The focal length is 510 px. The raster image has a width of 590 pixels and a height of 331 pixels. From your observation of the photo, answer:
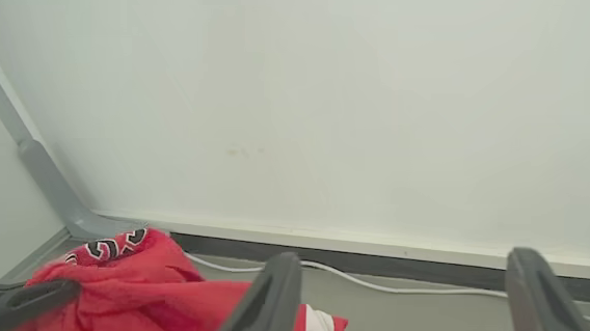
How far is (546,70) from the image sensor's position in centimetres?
52.3

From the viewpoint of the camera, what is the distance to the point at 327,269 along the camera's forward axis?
0.85 metres

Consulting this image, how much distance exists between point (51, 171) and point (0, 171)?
0.252 feet

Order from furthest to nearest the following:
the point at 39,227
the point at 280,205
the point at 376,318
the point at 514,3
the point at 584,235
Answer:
the point at 39,227
the point at 280,205
the point at 376,318
the point at 584,235
the point at 514,3

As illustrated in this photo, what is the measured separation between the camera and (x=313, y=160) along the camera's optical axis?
29.68 inches

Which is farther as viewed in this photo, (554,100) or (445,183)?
(445,183)

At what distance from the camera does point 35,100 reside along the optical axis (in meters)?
0.96

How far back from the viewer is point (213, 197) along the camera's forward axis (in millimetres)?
908

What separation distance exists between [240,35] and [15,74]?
45.7 cm

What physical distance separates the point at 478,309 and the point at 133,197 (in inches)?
25.89

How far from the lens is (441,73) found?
58.6 centimetres

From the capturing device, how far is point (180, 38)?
2.434ft

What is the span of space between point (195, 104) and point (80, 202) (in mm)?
418

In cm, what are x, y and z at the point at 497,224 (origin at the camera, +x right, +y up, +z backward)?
(27.7, -8.0, -66.5)

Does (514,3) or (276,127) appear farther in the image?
(276,127)

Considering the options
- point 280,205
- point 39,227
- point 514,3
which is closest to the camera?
point 514,3

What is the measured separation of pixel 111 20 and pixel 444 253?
57.2 cm

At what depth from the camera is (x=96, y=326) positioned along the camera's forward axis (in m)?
0.24

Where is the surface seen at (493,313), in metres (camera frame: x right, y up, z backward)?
(0.284, -0.214, -0.682)

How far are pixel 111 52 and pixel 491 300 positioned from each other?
66.6 cm

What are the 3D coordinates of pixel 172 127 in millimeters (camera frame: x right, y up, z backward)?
(-184, 57, -849)

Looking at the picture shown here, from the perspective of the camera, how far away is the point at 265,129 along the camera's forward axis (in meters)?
0.76

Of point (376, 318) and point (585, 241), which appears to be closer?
point (585, 241)
